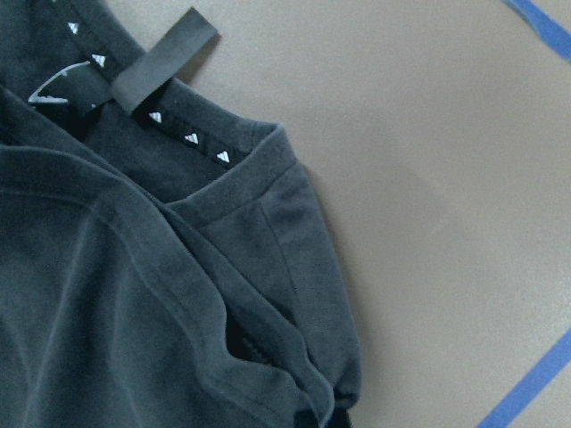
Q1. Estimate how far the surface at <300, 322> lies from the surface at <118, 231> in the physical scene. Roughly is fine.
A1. Approximately 9 centimeters

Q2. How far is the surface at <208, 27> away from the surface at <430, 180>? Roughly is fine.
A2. Approximately 13 centimeters

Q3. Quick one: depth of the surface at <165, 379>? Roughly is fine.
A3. Approximately 18 centimeters

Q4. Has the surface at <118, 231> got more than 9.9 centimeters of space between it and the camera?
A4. Yep

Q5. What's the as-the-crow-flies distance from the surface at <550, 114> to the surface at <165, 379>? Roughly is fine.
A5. Approximately 21 centimeters

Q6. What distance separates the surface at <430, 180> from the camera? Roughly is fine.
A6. Approximately 19 centimeters

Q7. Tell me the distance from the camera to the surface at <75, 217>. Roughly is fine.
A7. Approximately 19 centimeters

